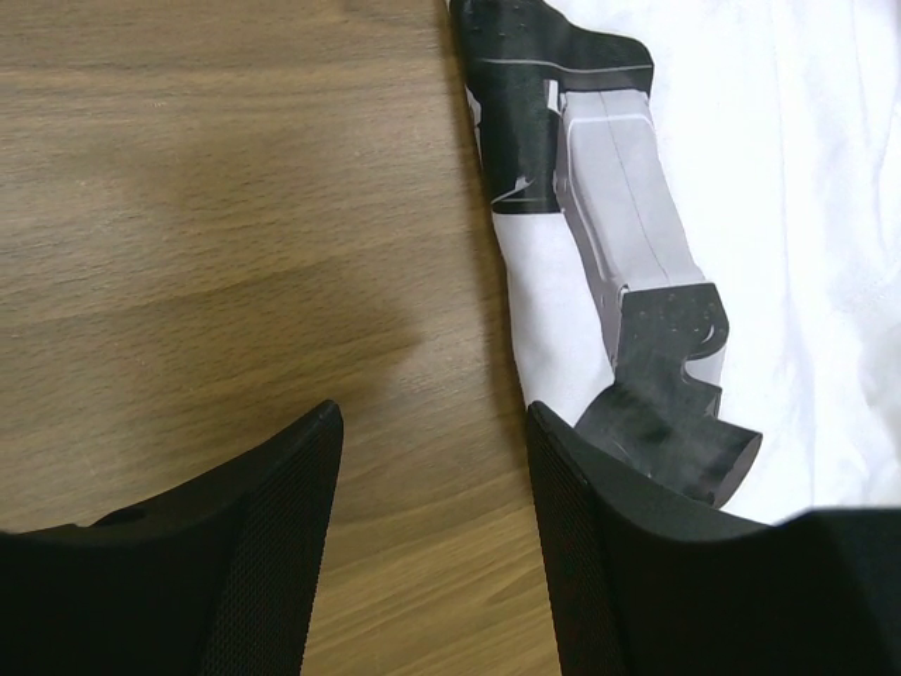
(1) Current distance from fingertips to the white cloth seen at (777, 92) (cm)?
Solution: About 18.0 cm straight-line.
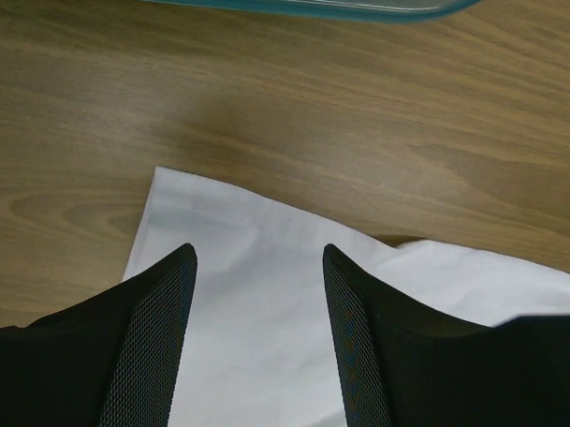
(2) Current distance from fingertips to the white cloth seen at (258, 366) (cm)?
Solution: About 11.4 cm straight-line.
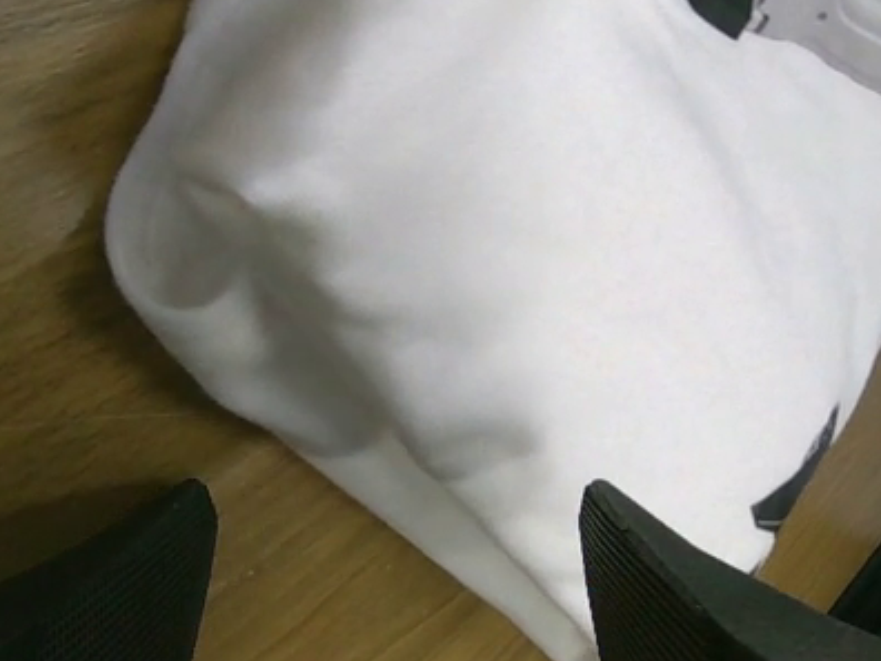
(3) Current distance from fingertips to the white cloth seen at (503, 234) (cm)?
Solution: About 4.8 cm straight-line.
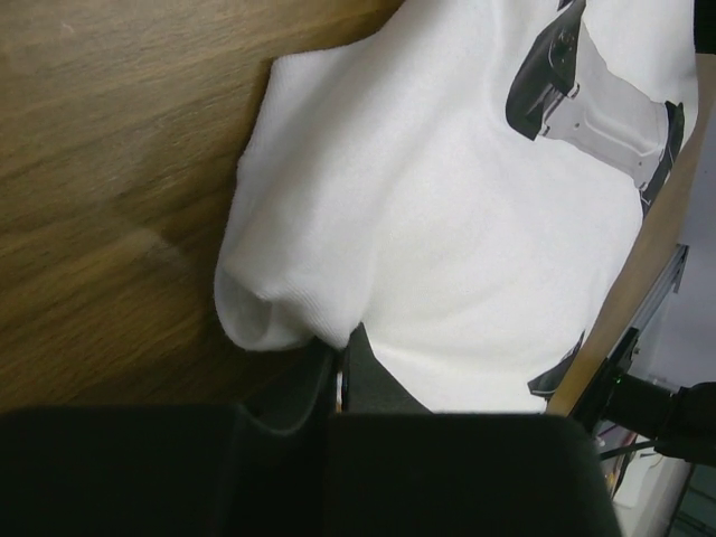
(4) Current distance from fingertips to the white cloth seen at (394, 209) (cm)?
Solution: About 4.5 cm straight-line.
